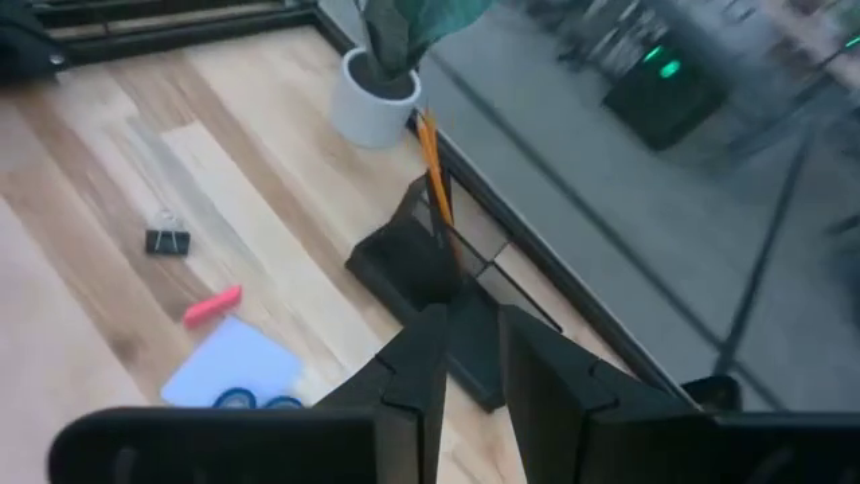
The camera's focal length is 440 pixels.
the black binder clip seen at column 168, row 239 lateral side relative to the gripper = left
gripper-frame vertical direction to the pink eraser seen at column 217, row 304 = down
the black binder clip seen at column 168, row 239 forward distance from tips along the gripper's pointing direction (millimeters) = 254
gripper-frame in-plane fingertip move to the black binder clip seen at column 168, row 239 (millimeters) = left: 237; down: 72
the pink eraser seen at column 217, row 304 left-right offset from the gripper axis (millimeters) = left: 186
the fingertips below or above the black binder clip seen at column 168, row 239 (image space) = below
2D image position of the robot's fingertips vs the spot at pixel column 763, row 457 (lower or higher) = higher
